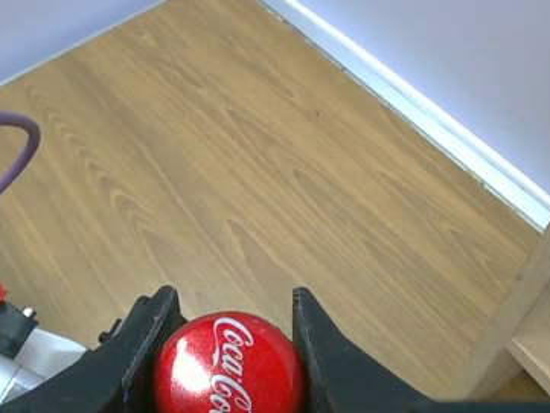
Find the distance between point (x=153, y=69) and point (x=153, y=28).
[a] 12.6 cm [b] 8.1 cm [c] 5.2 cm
b
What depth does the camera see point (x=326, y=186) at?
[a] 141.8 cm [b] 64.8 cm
b
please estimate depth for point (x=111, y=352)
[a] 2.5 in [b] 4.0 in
b
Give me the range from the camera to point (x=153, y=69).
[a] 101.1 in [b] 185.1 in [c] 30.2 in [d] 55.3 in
c
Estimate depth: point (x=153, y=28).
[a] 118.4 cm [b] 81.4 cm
b
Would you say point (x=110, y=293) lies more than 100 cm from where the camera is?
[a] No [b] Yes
a
